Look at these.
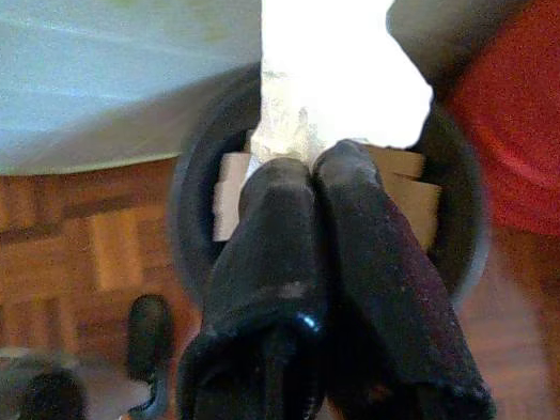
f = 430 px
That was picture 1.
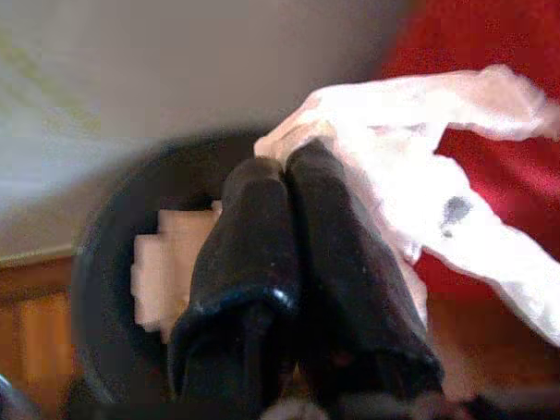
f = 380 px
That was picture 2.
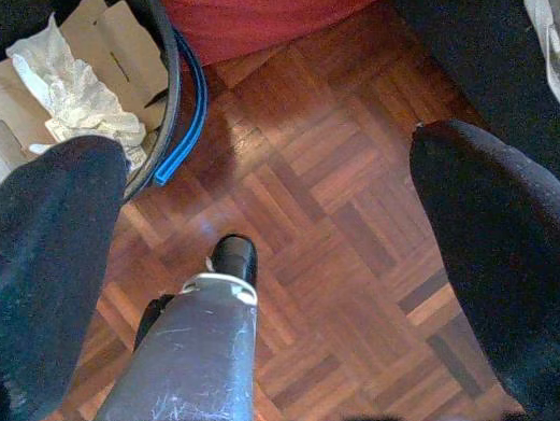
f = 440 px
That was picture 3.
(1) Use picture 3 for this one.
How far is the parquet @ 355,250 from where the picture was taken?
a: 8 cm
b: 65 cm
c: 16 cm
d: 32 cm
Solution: b
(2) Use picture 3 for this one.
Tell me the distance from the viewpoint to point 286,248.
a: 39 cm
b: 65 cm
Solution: b
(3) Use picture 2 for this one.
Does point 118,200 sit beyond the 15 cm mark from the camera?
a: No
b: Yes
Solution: b
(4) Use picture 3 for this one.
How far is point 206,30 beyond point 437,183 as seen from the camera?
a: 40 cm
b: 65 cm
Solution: a
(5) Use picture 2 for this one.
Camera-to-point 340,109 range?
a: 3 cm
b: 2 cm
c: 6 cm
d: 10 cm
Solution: d
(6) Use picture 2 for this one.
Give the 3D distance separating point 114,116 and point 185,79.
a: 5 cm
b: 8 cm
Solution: b
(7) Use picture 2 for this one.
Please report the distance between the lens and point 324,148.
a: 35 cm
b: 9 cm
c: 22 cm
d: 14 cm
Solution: b
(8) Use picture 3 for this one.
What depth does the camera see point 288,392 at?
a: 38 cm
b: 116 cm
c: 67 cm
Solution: c
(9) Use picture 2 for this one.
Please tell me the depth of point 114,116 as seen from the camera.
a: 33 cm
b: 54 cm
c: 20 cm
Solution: a
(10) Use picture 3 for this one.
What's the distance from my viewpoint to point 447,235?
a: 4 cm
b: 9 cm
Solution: b
